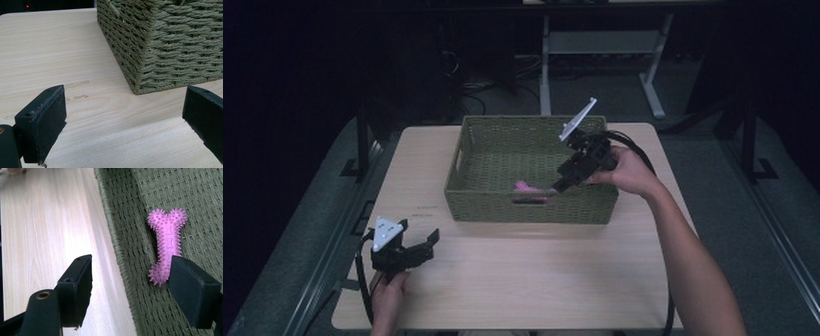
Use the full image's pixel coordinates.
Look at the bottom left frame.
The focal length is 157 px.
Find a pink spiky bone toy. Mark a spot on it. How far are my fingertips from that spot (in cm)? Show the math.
Where the fingertips would meet: pixel (127, 263), depth ≈ 11.2 cm
Pink spiky bone toy: pixel (167, 245), depth ≈ 22.2 cm
Forward = object depth - fingertip depth = 22.2 - 11.2 = 11.0 cm
Right of the fingertips ≈ 6.5 cm
Down from the fingertips ≈ -1.9 cm
Total distance = sqrt(forward^2 + right^2 + down^2) = sqrt(11.0^2 + 6.5^2 + (-1.9)^2) = 12.9 cm
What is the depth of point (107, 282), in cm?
25.9
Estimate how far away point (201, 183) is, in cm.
26.8
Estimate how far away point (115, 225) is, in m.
0.150
